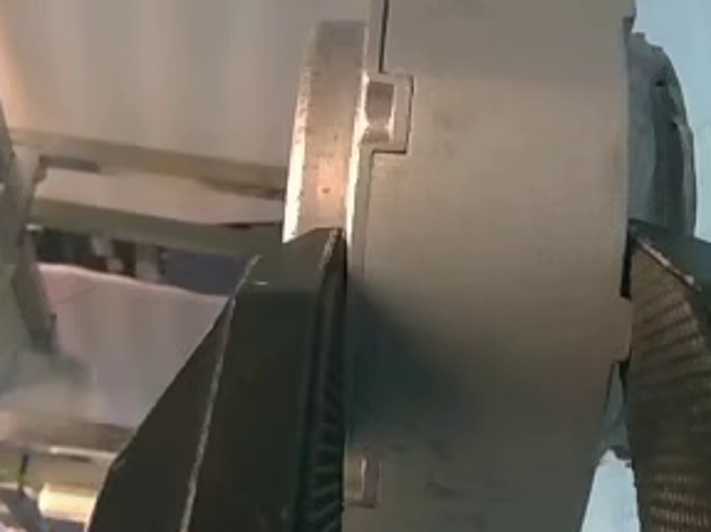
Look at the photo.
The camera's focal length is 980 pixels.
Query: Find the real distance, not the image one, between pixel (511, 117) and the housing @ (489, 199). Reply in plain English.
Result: The Euclidean distance from pixel (511, 117) to the housing @ (489, 199) measures 8 millimeters.
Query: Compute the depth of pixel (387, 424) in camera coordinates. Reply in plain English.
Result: The distance between the lens and pixel (387, 424) is 95 millimeters.
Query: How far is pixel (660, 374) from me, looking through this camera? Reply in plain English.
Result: Pixel (660, 374) has a depth from the camera of 83 millimeters.
